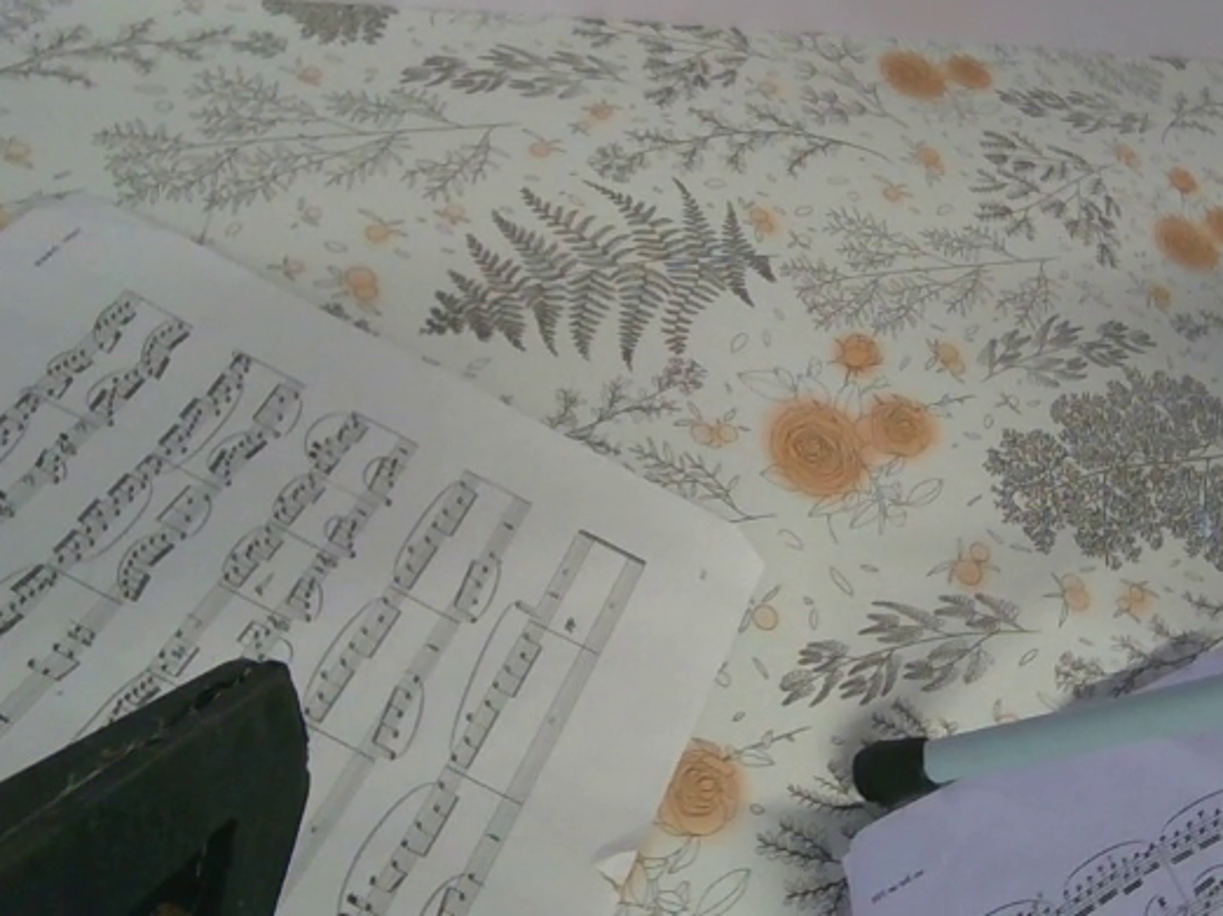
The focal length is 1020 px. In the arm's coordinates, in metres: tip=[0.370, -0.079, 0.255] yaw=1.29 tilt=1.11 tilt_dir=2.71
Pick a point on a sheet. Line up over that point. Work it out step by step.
Sheet: at (132, 481)
Where the gripper would land: below the image
Offset right in the image ~ -0.149 m
Offset up in the image ~ 0.136 m
Image right, in the arm's axes = (cos(yaw), sin(yaw)) = (cos(1.29), sin(1.29)) = (0.277, 0.961)
Image up, in the arm's axes = (-sin(yaw), cos(yaw)) = (-0.961, 0.277)
Move = offset right * image right + offset up * image up = -0.149 * (0.277, 0.961) + 0.136 * (-0.961, 0.277) = (-0.172, -0.106) m
New position = tip + move = (0.370, -0.079) + (-0.172, -0.106) = (0.198, -0.185) m
Distance to move = sqrt((-0.172)**2 + (-0.106)**2) = 0.202 m
Lined up to begin with (within 0.02 m)? 0.202 >= 0.02, so no
